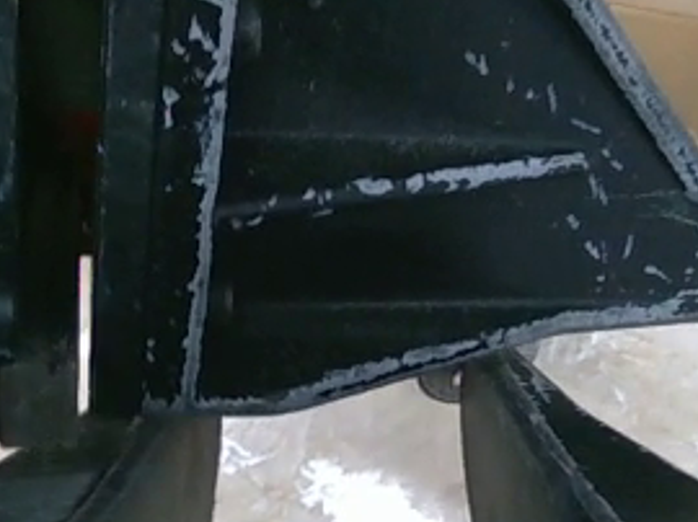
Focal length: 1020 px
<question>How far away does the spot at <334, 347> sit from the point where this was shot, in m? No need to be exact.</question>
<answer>0.11 metres</answer>
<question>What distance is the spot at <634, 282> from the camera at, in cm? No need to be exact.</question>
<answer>13 centimetres</answer>
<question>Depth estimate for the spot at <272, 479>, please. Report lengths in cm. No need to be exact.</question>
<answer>28 centimetres</answer>
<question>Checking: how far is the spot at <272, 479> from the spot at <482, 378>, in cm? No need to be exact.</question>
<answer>16 centimetres</answer>
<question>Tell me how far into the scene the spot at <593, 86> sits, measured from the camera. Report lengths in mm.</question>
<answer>110 millimetres</answer>
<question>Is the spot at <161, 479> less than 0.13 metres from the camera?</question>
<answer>yep</answer>
